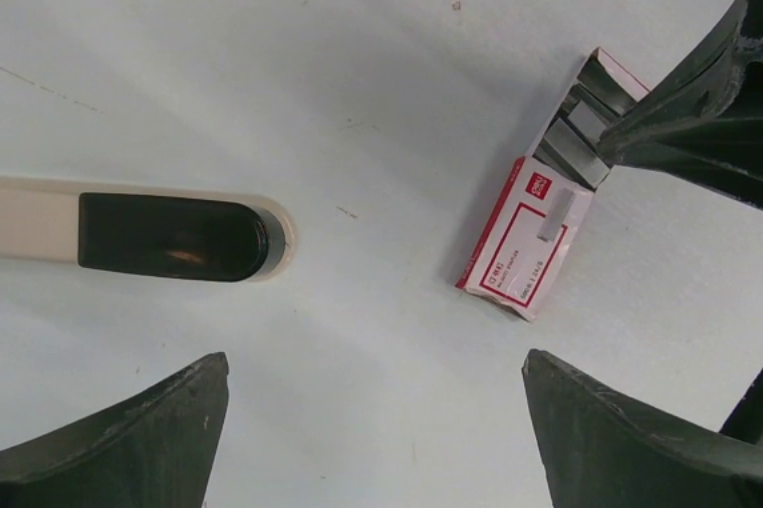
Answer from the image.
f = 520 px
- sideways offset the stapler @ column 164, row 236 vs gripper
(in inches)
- Left: 2.7 inches.
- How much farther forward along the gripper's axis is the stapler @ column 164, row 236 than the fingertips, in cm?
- 4.1 centimeters.
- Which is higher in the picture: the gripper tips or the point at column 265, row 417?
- The gripper tips.
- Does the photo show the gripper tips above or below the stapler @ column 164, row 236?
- Below.
